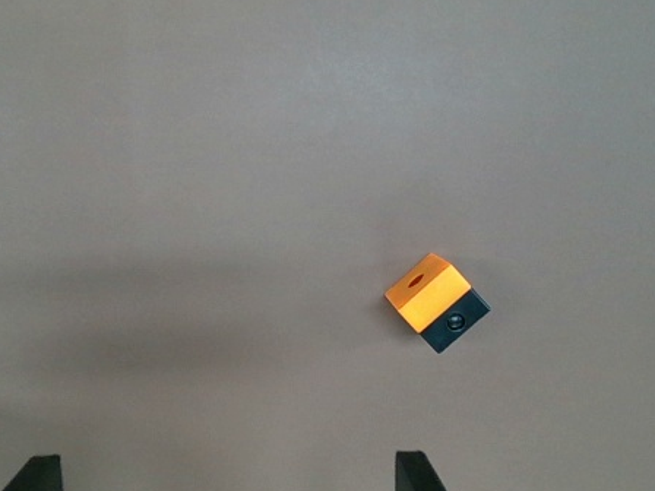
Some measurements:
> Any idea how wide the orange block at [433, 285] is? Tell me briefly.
Roughly 72 mm.
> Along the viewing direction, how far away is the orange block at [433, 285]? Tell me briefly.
Close to 574 mm.
